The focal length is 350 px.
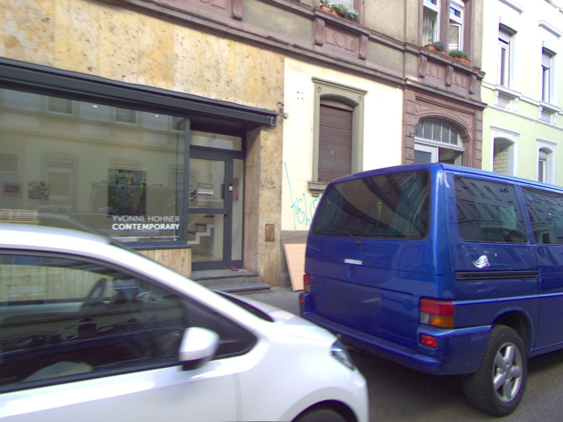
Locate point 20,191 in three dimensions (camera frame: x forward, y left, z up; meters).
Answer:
(8.48, 6.63, 0.48)

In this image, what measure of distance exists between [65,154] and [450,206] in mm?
9590

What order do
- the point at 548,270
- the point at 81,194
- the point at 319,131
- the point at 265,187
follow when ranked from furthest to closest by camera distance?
the point at 81,194 → the point at 319,131 → the point at 265,187 → the point at 548,270

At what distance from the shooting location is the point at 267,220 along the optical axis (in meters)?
6.36

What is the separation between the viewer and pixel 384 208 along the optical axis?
296 centimetres

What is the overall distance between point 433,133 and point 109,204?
9.85 metres

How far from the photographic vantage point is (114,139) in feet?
31.8

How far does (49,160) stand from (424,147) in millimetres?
9819

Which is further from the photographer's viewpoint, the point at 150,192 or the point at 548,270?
the point at 150,192

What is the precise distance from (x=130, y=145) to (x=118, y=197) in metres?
1.50

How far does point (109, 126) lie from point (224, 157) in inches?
199

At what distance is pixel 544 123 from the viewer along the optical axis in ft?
40.9

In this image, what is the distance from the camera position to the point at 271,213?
21.1 ft

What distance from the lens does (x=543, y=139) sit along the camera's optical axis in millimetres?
12402

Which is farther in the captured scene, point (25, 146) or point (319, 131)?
point (25, 146)

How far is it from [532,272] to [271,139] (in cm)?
441

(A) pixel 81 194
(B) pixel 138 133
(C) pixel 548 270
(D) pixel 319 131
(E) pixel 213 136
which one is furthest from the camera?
(B) pixel 138 133

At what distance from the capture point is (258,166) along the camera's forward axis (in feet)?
20.5

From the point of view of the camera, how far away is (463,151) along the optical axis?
1000 centimetres

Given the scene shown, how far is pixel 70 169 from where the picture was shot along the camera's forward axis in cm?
909

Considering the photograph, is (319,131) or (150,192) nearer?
(319,131)

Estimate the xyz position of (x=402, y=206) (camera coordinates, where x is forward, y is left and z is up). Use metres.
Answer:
(2.83, -0.96, 0.03)

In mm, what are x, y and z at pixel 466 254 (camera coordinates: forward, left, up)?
(2643, -1369, -310)
